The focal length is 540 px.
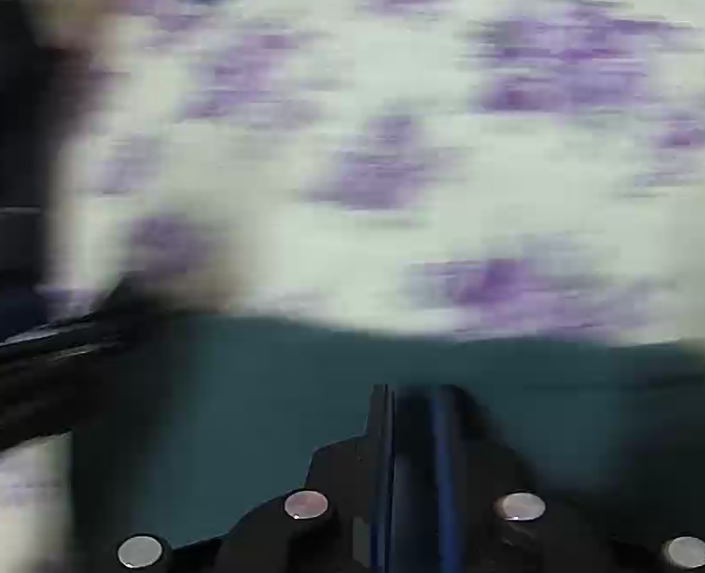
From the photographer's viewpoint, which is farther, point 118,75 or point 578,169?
point 118,75

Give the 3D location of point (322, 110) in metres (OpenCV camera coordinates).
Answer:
(-0.013, -0.071, 0.210)

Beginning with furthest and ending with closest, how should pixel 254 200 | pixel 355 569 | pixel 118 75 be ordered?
pixel 118 75, pixel 254 200, pixel 355 569

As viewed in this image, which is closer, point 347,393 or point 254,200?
point 347,393

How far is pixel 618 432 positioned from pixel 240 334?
126 mm

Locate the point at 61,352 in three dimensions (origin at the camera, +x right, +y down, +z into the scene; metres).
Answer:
(-0.099, 0.023, 0.164)

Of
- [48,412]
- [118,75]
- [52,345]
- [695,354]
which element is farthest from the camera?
[118,75]

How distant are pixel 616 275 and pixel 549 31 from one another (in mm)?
98

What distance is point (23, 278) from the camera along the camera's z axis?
0.844 feet

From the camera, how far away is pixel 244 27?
0.859 ft

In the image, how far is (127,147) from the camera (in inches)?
10.84

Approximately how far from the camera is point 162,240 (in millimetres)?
232

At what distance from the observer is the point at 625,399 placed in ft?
0.404

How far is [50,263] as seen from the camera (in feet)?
0.889

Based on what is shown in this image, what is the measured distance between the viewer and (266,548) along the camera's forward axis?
0.072 m

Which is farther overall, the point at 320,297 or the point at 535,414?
the point at 320,297

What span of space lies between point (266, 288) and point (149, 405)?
0.066 meters

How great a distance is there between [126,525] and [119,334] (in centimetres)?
7.6

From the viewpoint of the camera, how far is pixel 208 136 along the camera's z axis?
9.53 inches

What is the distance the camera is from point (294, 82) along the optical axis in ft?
0.739

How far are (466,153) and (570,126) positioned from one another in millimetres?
36

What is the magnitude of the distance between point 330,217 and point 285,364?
0.176ft

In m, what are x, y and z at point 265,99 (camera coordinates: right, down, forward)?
(-0.041, -0.084, 0.231)
